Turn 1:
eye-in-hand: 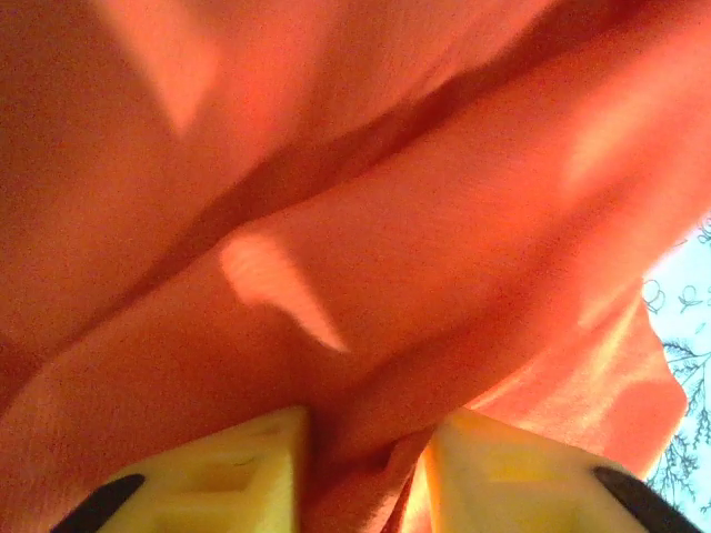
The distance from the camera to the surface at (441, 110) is 10.6 cm.
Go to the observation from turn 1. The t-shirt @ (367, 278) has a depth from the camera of 9.2 cm.
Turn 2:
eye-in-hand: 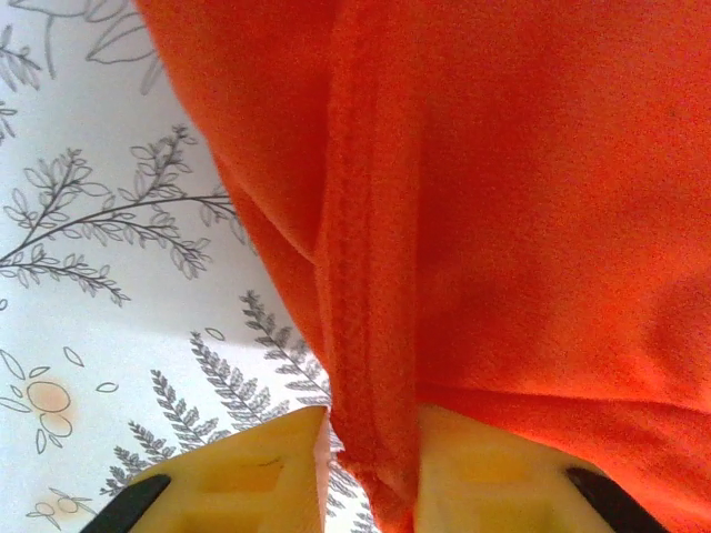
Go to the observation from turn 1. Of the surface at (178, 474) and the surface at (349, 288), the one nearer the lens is the surface at (178, 474).
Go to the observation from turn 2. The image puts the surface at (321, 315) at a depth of 9.1 cm.
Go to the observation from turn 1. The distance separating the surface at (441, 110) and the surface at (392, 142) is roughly 1.5 cm.
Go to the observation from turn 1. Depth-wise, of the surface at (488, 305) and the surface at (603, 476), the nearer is the surface at (603, 476).
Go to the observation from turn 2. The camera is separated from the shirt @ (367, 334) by 8.5 cm.
